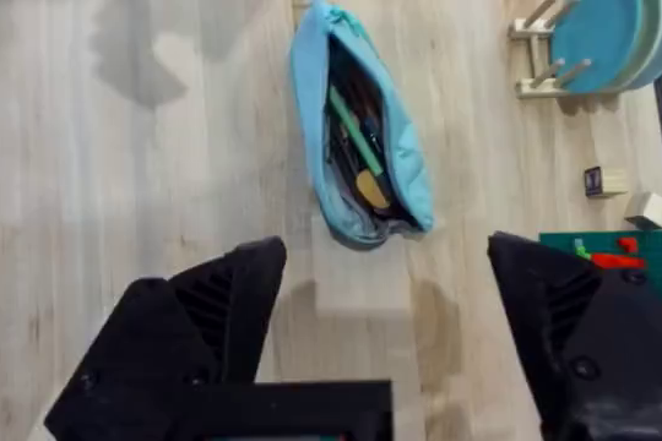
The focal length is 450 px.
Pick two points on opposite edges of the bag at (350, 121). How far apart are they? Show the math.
True size: about 8.3 cm
Edges: (303, 133), (402, 109)
Apparent size = sqrt((402 - 303)^2 + (133 - 109)^2) = 102 px
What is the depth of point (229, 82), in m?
0.444
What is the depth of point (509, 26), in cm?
49.4
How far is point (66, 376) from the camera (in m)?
0.393
